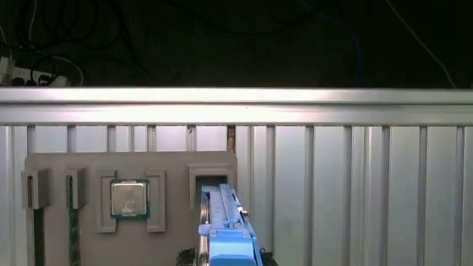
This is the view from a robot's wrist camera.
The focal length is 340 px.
Prompt: Next: the disk or the grey fixture plate, which is closer to the camera?
Response: The disk.

Prompt: Tell me the distance between the grey fixture plate located at (173, 169) and the disk located at (225, 223). A rough figure will do.
Response: 0.17 m.

Prompt: What's the minimum gripper opening that fits around the processor chip? A rough figure will do.
Response: 0.04 m.

